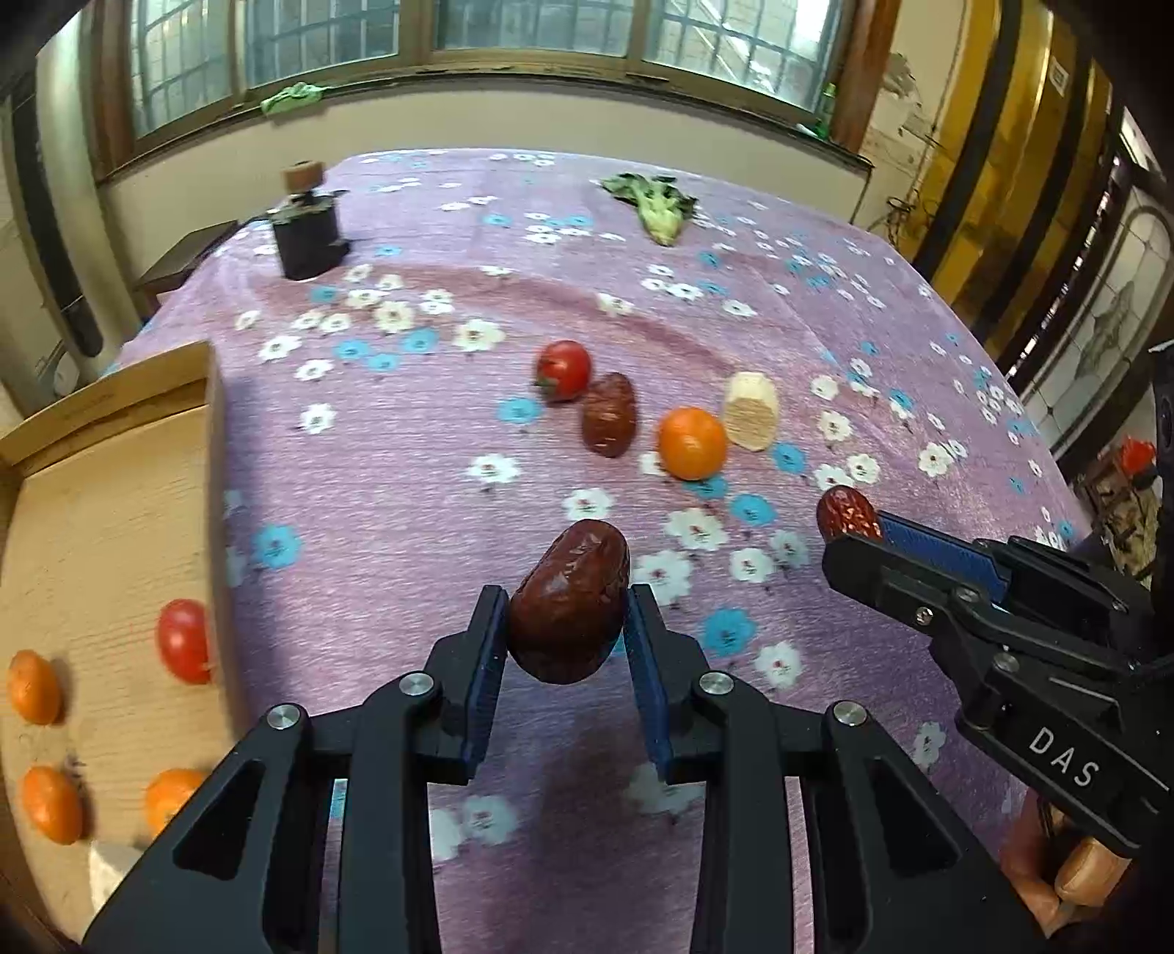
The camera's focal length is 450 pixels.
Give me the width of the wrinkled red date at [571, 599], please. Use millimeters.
28 mm

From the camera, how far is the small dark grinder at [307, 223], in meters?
0.256 m

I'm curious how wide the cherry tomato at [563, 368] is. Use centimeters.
2.8 cm

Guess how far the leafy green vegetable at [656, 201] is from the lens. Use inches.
15.0 in

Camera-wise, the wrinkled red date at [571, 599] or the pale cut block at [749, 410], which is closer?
the wrinkled red date

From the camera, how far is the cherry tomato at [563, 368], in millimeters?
208 mm

